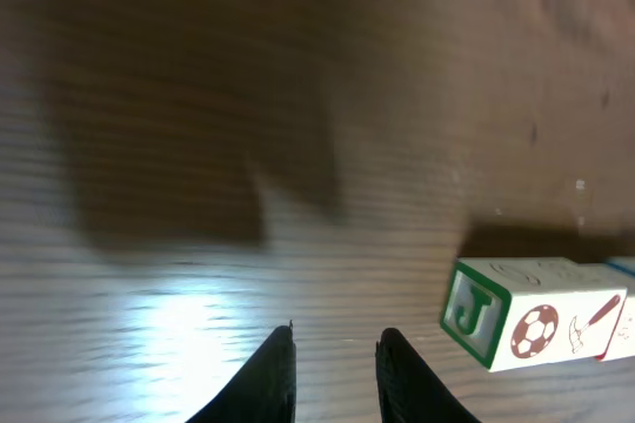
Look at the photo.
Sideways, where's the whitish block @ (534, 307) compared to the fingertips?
For the whitish block @ (534, 307): 6.6 cm to the right.

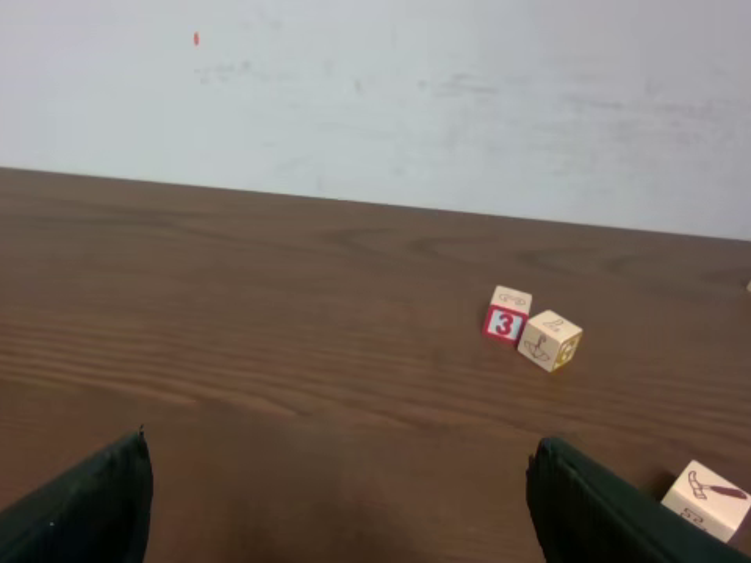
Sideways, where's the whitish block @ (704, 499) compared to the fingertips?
For the whitish block @ (704, 499): 18.4 cm to the right.

